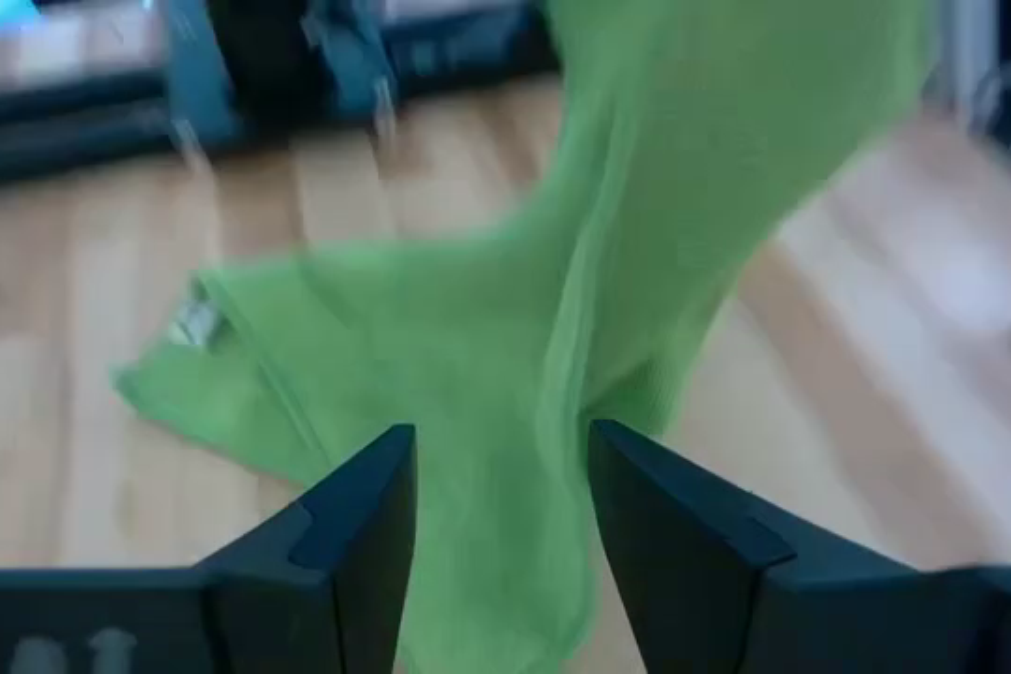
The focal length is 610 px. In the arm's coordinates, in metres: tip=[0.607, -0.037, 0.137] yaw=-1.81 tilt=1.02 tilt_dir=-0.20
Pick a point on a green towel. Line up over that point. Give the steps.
Green towel: pixel (506, 334)
Going straight down, the gripper lands at: (498, 621)
Error right in the image: about 0.010 m
Error up in the image: about 0.112 m
Image right, in the arm's axes = (cos(yaw), sin(yaw)) = (cos(-1.81), sin(-1.81)) = (-0.237, -0.972)
Image up, in the arm's axes = (-sin(yaw), cos(yaw)) = (0.972, -0.237)
Move = error right * image right + error up * image up = 0.010 * (-0.237, -0.972) + 0.112 * (0.972, -0.237) = (0.106, -0.036) m
Target = tip + move = (0.607, -0.037) + (0.106, -0.036) = (0.713, -0.073) m
Length of the move = sqrt(0.106^2 + (-0.036)^2) = 0.112 m
Already lined up (within 0.02 m)? 0.112 >= 0.02, so no
